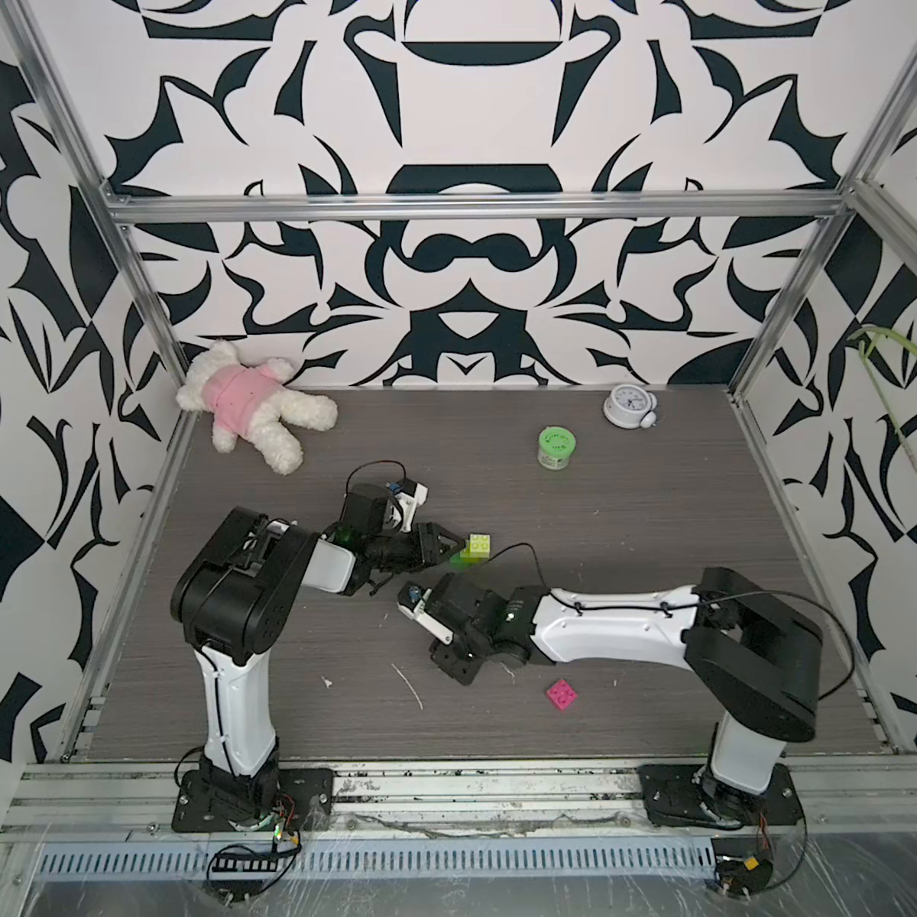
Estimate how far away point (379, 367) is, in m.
1.234
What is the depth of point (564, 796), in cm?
76.6
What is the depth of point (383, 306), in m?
1.123
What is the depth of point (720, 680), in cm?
45.9
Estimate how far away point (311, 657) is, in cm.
87.6
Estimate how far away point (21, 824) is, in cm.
74.0
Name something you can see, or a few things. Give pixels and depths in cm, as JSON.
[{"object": "green lidded jar", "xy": [556, 443], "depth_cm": 108.0}, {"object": "pink lego brick", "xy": [561, 695], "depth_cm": 82.1}, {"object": "small yellow connector box", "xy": [739, 864], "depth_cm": 71.4}, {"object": "aluminium front rail", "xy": [49, 802], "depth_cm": 76.5}, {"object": "small white alarm clock", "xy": [631, 406], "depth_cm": 115.6}, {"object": "white plush toy pink shirt", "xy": [243, 400], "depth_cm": 108.0}]
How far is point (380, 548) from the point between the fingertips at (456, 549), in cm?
16.0
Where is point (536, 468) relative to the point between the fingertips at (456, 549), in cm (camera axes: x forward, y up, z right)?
14.2, 13.1, 15.6
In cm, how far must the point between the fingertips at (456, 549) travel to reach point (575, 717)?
30.5
